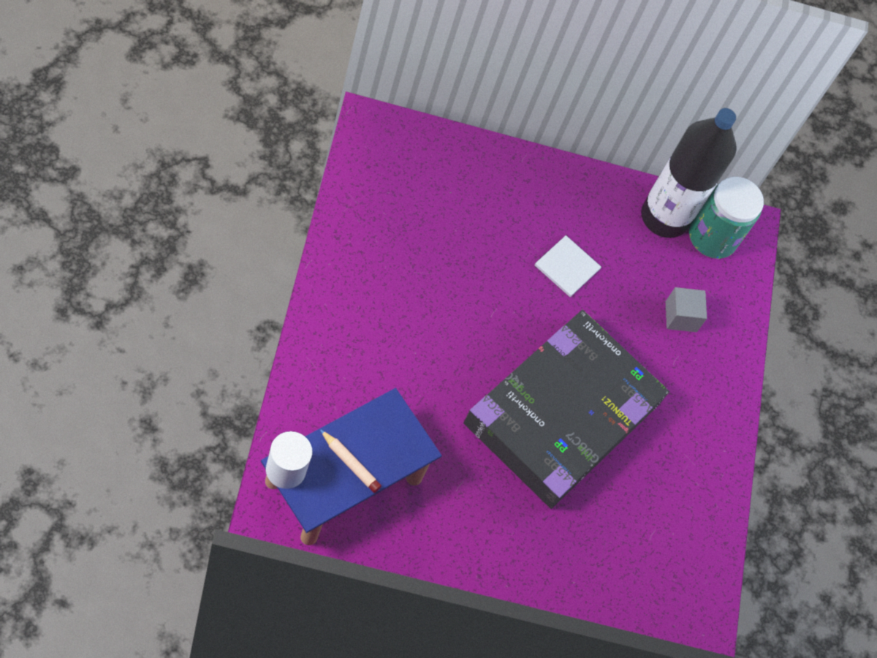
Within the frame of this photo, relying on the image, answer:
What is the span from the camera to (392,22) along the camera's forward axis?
2.86 meters

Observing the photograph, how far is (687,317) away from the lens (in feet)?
8.73

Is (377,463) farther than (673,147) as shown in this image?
No

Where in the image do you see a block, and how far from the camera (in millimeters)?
(685, 309), 2663 millimeters

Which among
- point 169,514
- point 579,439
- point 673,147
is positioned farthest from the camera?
point 169,514

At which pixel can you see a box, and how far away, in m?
(566, 408), 2.539 m

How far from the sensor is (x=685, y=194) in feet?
8.71

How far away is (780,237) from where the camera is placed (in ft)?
12.92

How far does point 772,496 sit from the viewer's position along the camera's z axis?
362.2 cm

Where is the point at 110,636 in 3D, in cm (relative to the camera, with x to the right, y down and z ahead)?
(-64.9, 60.9, 320.8)

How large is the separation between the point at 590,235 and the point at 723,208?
234mm

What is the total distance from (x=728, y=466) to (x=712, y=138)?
0.53m

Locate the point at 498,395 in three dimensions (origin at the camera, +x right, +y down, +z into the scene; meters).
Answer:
(0.093, 0.104, 2.526)

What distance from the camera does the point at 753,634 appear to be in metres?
3.47

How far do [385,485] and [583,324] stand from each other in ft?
1.49

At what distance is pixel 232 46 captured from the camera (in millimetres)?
3886

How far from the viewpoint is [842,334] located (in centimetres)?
384.8

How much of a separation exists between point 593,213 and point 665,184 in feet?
0.50
